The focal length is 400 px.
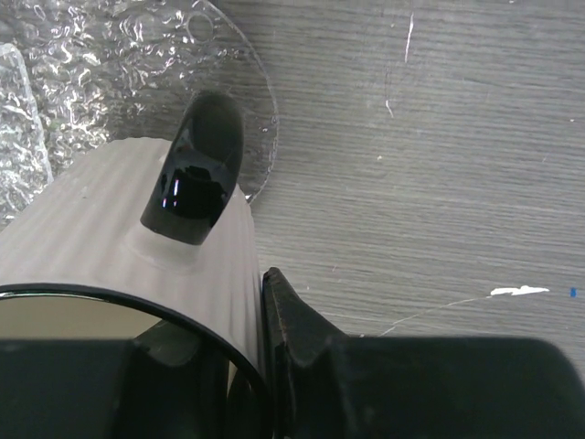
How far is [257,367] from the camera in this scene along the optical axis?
89 mm

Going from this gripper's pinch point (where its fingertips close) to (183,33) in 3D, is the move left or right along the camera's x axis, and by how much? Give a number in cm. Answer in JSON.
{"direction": "left", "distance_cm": 2.4}

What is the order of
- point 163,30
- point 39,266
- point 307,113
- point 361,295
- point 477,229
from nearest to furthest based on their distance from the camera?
point 39,266, point 163,30, point 307,113, point 477,229, point 361,295

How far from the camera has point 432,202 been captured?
7.52 inches

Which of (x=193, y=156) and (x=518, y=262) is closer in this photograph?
(x=193, y=156)

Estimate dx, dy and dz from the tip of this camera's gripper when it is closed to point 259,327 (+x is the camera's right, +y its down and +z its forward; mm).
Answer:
(9, 8, -45)

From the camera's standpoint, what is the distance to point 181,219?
0.08 meters

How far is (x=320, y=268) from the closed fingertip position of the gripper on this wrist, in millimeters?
75

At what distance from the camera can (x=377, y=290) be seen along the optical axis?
0.23 metres

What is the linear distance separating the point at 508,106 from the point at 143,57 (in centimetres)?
14.6

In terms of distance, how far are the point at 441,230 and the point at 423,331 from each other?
0.249 ft

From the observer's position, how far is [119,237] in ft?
0.30

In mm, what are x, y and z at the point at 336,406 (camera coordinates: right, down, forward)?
(4, 18, 38)

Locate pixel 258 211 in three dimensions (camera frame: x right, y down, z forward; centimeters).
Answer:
(-1.7, -0.4, 19.3)

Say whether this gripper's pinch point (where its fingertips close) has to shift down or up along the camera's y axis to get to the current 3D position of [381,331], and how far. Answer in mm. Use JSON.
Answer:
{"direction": "down", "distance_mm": 48}

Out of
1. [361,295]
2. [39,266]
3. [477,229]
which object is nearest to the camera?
[39,266]

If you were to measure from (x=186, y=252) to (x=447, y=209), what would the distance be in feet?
0.47

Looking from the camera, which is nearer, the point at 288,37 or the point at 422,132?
the point at 288,37

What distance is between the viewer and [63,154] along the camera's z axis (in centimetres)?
17.5

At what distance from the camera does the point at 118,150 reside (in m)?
0.14

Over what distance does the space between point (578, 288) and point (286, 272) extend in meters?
0.15

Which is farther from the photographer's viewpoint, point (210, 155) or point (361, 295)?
point (361, 295)

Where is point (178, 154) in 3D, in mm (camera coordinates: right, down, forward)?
(-24, -13, 80)

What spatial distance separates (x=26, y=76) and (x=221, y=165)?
0.13m

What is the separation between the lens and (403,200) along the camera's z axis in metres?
0.19

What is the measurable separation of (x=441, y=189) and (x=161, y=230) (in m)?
0.14

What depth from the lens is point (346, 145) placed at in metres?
0.17
